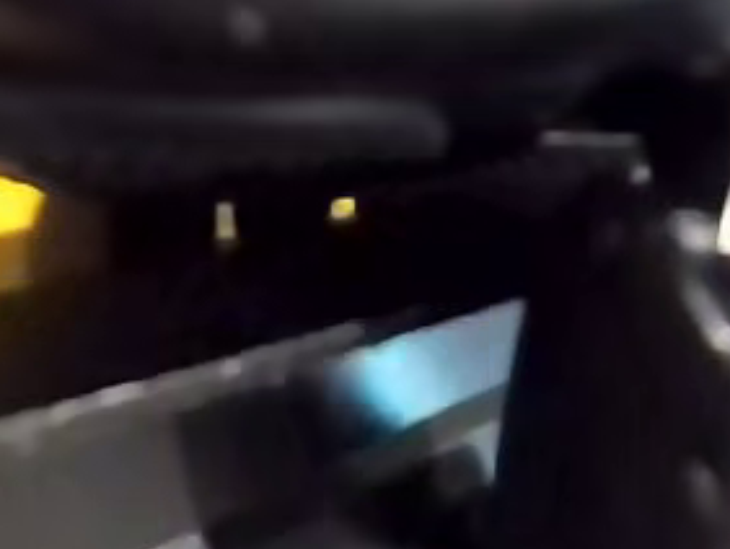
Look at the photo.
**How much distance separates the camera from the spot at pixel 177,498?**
Roughly 69 millimeters

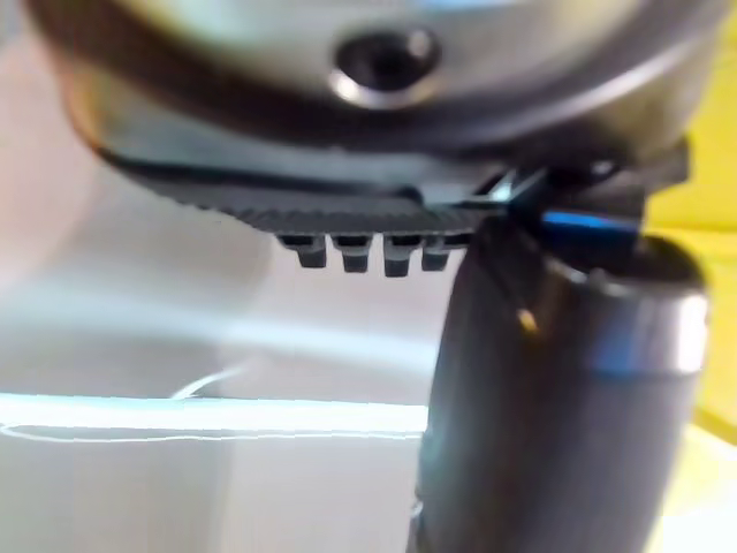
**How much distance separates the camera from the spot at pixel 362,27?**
Roughly 43 millimeters

